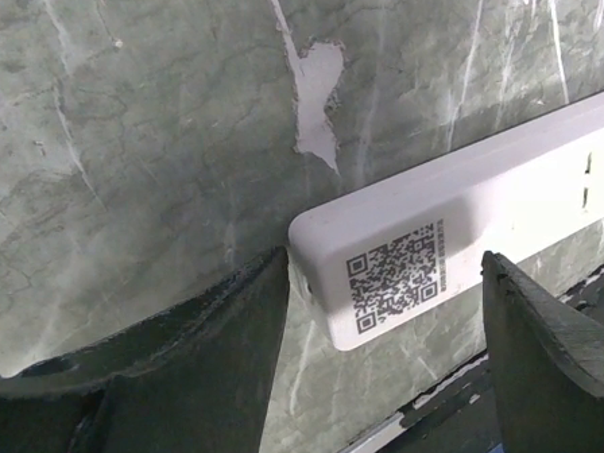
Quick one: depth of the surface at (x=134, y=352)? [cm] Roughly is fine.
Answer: About 9 cm
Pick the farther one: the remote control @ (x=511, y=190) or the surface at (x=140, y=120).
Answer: The remote control @ (x=511, y=190)
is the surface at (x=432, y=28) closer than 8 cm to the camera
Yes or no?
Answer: No
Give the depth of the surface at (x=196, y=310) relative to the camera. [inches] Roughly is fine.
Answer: About 4 in
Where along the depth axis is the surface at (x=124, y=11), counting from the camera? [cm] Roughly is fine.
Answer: About 12 cm
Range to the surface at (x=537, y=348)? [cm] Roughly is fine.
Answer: About 8 cm
